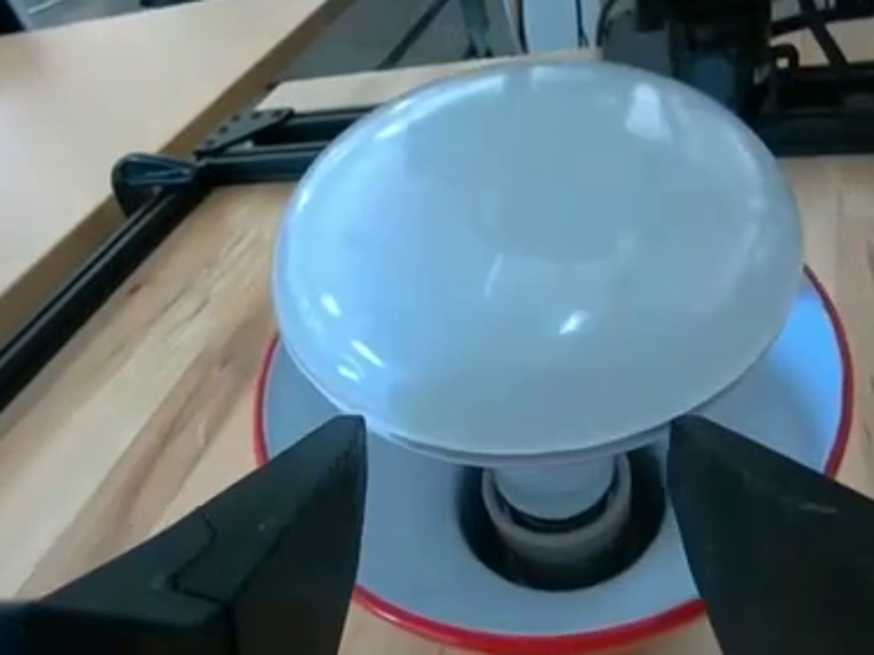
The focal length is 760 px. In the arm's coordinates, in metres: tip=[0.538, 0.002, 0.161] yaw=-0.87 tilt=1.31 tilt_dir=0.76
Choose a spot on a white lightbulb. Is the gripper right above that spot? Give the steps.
White lightbulb: at (539, 250)
Where the gripper would land: (521, 448)
Error right in the image ≈ 0.008 m
Error up in the image ≈ 0.028 m
Image right, in the arm's axes = (cos(yaw), sin(yaw)) = (cos(-0.87), sin(-0.87)) = (0.645, -0.764)
Image up, in the arm's axes = (-sin(yaw), cos(yaw)) = (0.764, 0.645)
Move = error right · image right + error up · image up = 0.008 · (0.645, -0.764) + 0.028 · (0.764, 0.645) = (0.027, 0.012) m
Goal = tip + move = (0.538, 0.002) + (0.027, 0.012) = (0.565, 0.014) m
Length of the move = √(0.027² + 0.012²) = 0.030 m
Lined up (within 0.02 m)? 0.030 ≥ 0.02, so no
